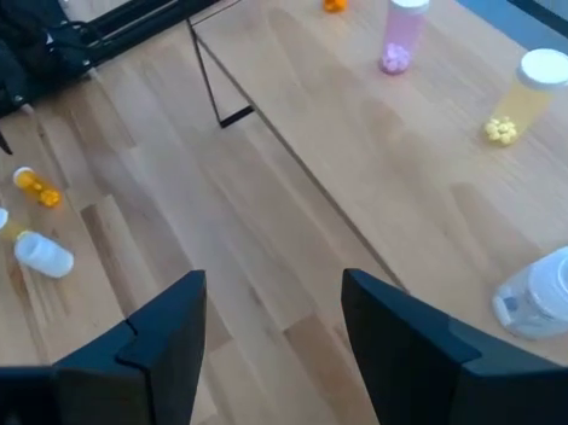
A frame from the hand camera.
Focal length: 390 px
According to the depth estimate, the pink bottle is 287 millimeters from the camera.
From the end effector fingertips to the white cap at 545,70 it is 216 millimeters.
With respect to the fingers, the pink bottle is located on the right.
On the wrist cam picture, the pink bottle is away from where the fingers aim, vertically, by 77 millimeters up.
